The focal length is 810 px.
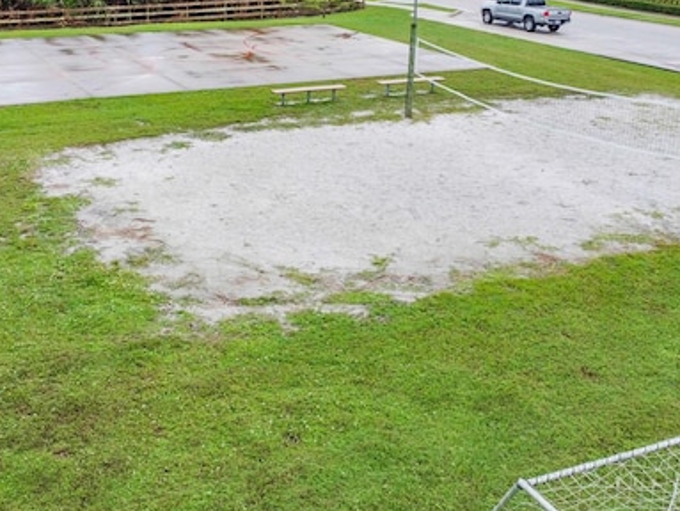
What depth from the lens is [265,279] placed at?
32.2ft

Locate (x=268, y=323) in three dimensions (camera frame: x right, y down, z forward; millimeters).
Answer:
(-761, 722, 8742)

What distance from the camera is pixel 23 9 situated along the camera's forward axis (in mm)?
31685

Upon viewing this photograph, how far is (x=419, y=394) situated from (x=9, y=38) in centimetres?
2567

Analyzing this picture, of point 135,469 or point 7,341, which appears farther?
point 7,341

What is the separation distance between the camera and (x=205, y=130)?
16247mm

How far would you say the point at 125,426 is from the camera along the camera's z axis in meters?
6.92

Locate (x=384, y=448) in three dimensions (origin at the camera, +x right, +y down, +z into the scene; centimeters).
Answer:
(36, 156, 678)

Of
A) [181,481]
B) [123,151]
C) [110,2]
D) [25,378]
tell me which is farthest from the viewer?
[110,2]

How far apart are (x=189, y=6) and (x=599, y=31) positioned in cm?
1754

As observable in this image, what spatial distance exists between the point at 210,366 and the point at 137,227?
3986 mm

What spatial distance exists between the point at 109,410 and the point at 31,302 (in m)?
2.46

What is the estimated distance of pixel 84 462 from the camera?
6.47 metres

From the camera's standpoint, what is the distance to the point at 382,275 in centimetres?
1003

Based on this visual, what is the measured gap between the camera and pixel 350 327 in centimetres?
873

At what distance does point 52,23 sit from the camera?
102 ft

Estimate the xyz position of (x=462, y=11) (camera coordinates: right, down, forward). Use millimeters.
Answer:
(5902, -11756, 38321)

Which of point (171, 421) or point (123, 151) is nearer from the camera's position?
point (171, 421)

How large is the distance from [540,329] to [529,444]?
2208mm

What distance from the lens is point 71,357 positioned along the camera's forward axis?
7.92 meters

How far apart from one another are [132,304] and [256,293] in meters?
1.40

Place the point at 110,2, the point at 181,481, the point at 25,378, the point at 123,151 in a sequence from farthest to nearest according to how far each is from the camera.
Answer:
1. the point at 110,2
2. the point at 123,151
3. the point at 25,378
4. the point at 181,481

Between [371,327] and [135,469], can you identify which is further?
[371,327]
